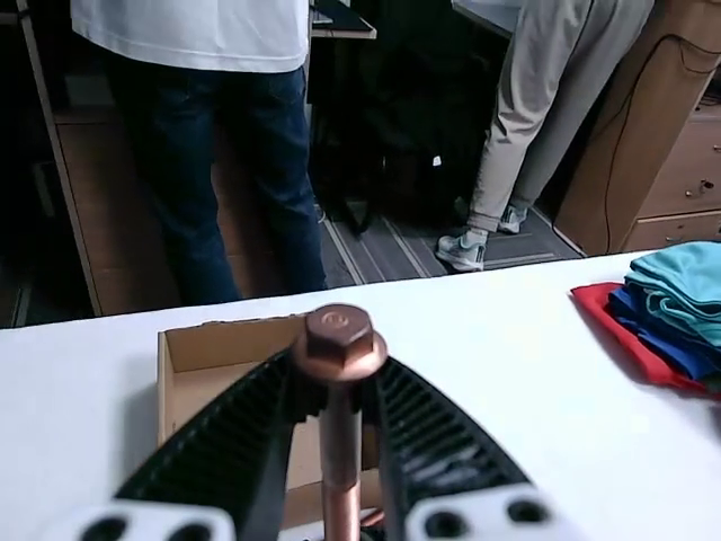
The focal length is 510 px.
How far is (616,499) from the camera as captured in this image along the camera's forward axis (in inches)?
15.34

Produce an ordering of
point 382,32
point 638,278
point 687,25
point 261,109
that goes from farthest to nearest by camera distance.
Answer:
1. point 382,32
2. point 687,25
3. point 261,109
4. point 638,278

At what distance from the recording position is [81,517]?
74mm

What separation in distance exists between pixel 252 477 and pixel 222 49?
3.024ft

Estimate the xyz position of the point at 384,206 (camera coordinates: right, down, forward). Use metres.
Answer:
(0.100, -0.265, 2.144)

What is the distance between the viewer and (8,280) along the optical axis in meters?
1.639

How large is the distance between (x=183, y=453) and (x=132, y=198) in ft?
4.430

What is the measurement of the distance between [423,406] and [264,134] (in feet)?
3.529

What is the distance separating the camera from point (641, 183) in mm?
1740

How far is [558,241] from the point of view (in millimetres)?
2073

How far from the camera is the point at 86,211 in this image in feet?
4.227

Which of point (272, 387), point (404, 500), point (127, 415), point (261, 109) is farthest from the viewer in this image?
point (261, 109)

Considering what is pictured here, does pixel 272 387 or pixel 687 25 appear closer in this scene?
pixel 272 387

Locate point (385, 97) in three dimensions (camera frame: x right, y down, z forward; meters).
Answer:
(0.094, -0.650, 1.927)

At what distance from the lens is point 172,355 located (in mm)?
425

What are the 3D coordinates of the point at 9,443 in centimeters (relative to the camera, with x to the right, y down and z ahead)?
(-26.0, 12.9, 37.5)

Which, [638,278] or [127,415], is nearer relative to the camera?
[127,415]

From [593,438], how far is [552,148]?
1578 millimetres

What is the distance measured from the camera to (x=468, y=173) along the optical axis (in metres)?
1.955

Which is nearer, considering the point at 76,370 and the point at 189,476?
the point at 189,476

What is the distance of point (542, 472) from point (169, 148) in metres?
0.906

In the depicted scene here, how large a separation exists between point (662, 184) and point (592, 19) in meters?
0.597

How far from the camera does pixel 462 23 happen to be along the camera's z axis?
82.94 inches
